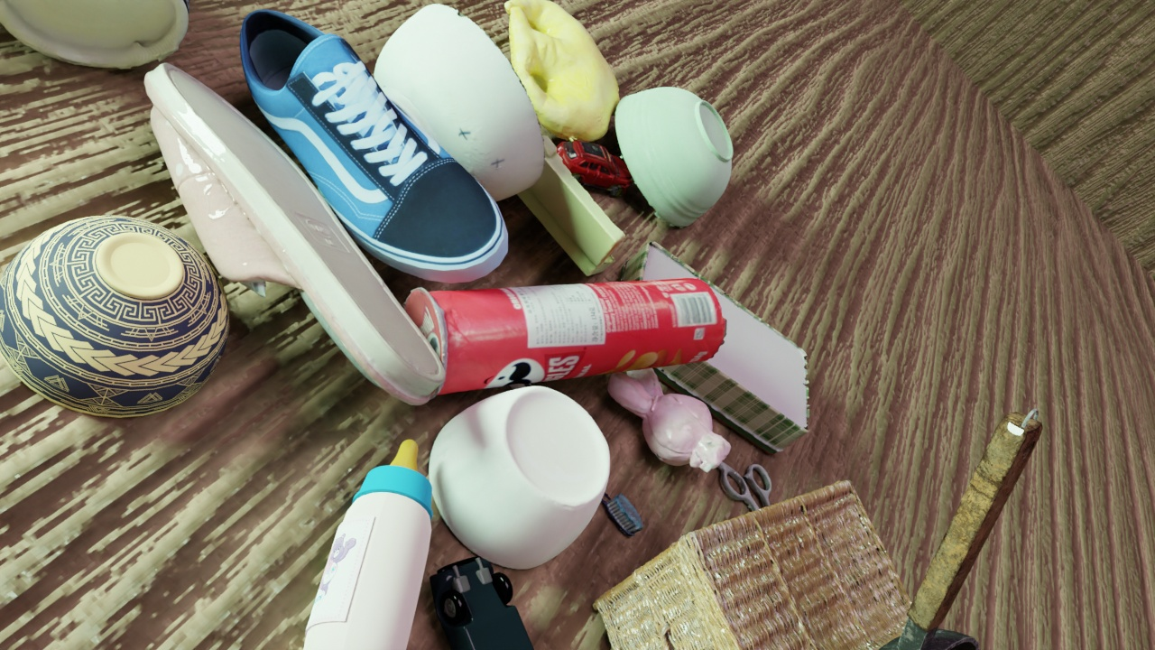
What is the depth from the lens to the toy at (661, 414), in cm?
66.1
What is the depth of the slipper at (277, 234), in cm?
49.7
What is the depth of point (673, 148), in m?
0.822
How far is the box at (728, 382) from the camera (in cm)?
75.2
